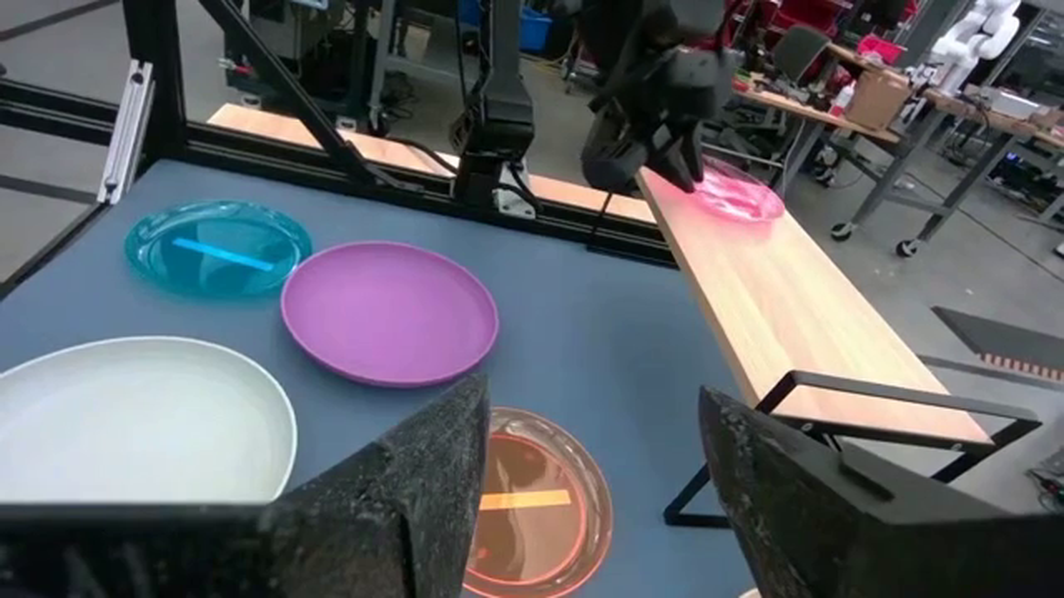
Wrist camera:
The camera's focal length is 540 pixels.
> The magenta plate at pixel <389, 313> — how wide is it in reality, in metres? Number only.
0.189
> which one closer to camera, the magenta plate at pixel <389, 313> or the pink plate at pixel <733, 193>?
magenta plate
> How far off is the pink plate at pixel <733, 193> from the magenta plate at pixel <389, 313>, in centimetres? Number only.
39.4
